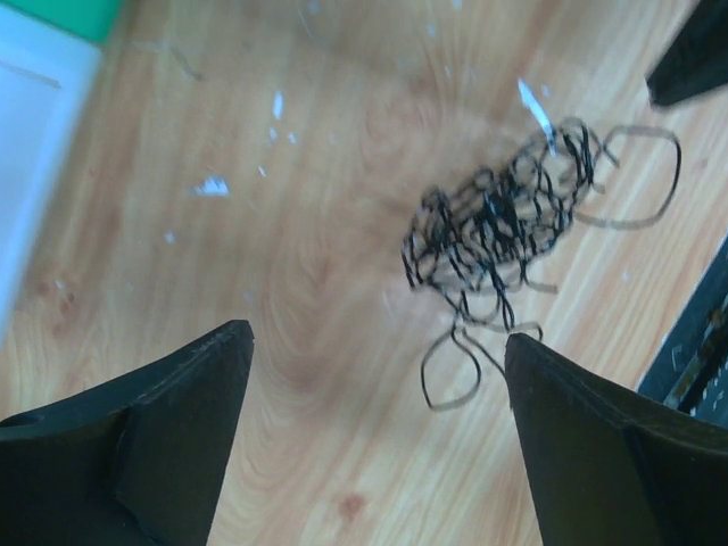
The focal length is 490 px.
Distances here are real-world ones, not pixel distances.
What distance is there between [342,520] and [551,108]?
8.85 inches

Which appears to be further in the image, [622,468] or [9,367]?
[9,367]

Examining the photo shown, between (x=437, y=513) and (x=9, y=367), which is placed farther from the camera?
(x=437, y=513)

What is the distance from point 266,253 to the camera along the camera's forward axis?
0.212m

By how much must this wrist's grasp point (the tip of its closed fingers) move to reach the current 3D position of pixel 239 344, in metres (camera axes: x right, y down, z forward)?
(-0.040, 0.000, -0.006)

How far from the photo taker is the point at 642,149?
0.210m

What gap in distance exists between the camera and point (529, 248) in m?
0.217

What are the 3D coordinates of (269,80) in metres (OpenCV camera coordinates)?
(-0.037, -0.075, 0.192)

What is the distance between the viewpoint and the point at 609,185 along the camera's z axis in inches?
8.41

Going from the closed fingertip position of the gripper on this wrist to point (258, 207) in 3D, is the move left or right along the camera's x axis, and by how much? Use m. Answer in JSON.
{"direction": "left", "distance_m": 0.048}

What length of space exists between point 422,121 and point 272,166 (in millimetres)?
64

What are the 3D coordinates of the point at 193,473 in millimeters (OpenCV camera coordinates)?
(-38, 45, 110)

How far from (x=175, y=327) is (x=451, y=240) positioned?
127 millimetres

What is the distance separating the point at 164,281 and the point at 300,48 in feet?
0.364

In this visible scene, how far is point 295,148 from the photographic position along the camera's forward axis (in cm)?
20.0

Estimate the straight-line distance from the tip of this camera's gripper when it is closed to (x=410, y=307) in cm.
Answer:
7.7

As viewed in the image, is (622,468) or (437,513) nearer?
(622,468)

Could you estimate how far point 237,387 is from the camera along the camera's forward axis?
14.2cm

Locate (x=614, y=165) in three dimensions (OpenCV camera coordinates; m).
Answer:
(0.110, -0.047, 0.211)

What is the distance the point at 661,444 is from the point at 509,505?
22.4cm

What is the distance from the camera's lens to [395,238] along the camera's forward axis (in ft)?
0.702

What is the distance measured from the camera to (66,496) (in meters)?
0.066

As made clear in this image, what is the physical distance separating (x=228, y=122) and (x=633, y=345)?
0.704 feet

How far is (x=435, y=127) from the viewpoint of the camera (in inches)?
7.93

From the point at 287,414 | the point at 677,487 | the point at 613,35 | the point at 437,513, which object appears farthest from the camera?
the point at 437,513

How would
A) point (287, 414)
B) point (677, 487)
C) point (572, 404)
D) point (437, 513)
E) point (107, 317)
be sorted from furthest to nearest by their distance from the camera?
point (437, 513) > point (287, 414) > point (107, 317) > point (572, 404) > point (677, 487)

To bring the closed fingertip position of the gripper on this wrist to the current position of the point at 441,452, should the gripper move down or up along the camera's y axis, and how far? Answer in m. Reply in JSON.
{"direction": "down", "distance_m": 0.072}
